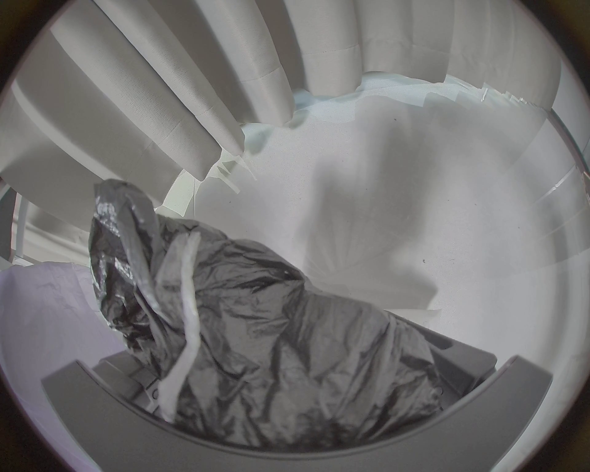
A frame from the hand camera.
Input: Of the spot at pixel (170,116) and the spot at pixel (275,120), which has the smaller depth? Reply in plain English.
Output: The spot at pixel (170,116) is closer to the camera.
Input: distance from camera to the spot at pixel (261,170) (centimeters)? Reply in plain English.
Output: 22.8 centimetres from the camera.
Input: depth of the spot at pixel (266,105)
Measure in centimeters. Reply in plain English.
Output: About 17.5 centimetres.
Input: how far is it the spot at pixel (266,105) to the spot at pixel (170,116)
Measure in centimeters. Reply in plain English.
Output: That's roughly 12.2 centimetres.
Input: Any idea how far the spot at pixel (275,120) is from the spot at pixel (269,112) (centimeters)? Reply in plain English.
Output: My estimate is 1.6 centimetres.
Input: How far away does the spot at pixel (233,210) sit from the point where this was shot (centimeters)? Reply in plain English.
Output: It's roughly 21.7 centimetres from the lens.
